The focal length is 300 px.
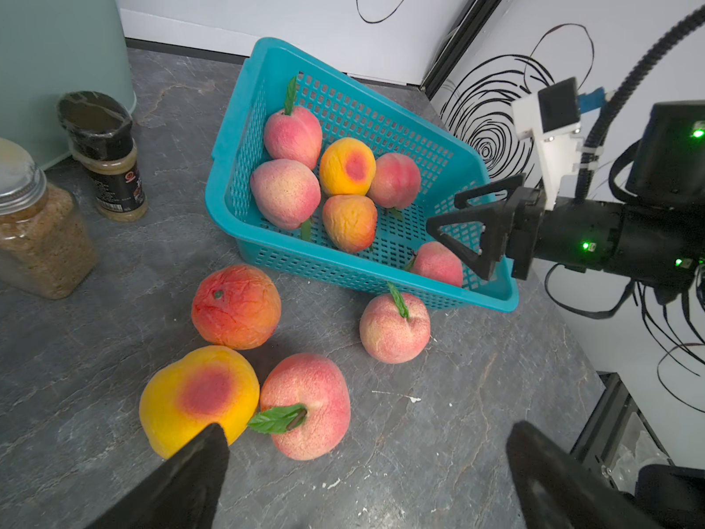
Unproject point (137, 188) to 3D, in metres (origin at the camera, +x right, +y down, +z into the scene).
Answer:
(-0.193, -0.064, 0.278)

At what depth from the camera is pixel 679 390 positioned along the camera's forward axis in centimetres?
49.7

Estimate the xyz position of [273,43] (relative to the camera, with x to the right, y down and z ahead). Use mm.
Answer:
(-89, -237, 345)

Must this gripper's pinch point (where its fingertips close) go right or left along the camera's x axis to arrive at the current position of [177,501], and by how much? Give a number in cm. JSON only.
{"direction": "left", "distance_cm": 4.7}

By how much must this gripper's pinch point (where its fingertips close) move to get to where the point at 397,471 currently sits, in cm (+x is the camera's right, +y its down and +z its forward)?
(4.3, 15.3, 21.3)

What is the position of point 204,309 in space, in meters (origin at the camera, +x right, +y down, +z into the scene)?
(-0.118, 0.034, 0.244)

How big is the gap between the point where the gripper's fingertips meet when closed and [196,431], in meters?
0.158

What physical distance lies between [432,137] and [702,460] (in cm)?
71.2

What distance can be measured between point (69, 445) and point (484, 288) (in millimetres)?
420

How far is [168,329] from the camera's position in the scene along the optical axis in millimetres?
275

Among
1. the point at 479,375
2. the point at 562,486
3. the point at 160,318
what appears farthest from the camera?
the point at 479,375

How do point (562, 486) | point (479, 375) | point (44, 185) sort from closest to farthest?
point (562, 486) → point (44, 185) → point (479, 375)

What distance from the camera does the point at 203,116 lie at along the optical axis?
0.393 metres

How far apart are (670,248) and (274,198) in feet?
1.117

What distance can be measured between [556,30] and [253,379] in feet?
2.432

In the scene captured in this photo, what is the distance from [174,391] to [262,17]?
0.534 meters

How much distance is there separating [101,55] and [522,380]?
24.18 inches

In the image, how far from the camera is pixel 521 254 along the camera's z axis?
0.835 ft

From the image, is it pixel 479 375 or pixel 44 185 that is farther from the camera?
pixel 479 375

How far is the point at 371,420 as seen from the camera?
1.046 ft

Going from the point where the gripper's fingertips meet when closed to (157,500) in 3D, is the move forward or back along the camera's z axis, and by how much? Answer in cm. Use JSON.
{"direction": "back", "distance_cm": 2.8}

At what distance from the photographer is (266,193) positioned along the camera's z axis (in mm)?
312

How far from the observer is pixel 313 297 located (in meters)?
0.352

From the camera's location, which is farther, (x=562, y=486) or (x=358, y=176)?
(x=358, y=176)

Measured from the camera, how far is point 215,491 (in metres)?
0.089

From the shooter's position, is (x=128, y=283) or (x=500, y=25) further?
(x=500, y=25)

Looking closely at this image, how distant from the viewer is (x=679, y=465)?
51.4 centimetres
